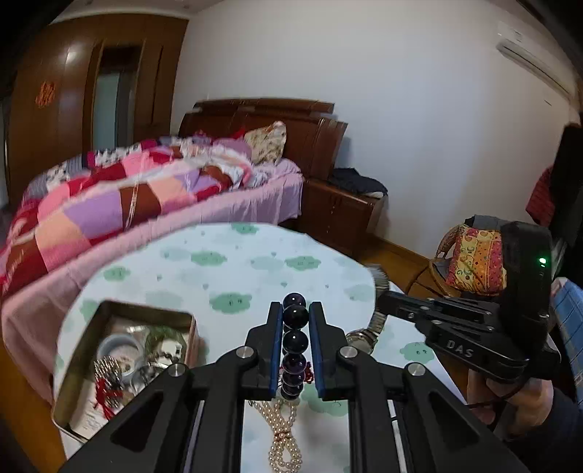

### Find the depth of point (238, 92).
1.92 metres.

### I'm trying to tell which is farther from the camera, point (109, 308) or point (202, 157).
Point (202, 157).

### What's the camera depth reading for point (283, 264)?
0.43 metres.

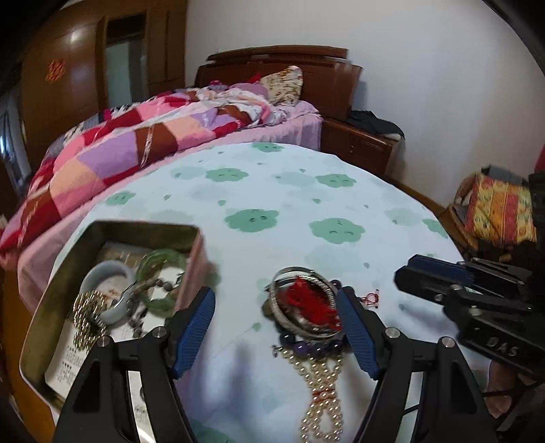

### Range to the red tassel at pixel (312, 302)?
0.15 metres.

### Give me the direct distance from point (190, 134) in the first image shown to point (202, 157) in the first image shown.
1.28 metres.

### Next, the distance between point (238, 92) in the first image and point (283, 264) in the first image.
2.35 metres.

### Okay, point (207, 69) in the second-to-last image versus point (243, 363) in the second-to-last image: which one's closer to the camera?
Point (243, 363) in the second-to-last image.

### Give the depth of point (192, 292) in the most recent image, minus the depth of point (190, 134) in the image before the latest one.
-1.99 metres.

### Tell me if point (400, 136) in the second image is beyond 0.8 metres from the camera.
Yep.

